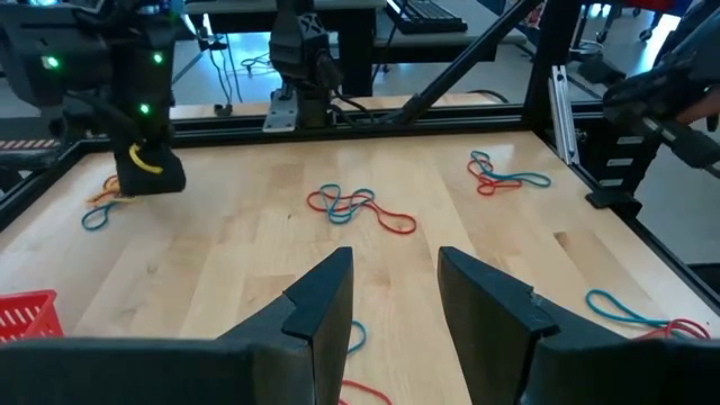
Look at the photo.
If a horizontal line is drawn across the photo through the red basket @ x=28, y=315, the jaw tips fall above it.
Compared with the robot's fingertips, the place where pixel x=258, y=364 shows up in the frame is lower.
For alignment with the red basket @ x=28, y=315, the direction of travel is left.
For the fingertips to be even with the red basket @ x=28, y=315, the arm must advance 13.8 cm.
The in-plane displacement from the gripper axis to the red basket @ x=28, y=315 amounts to 27.1 cm to the left and 12.1 cm down.
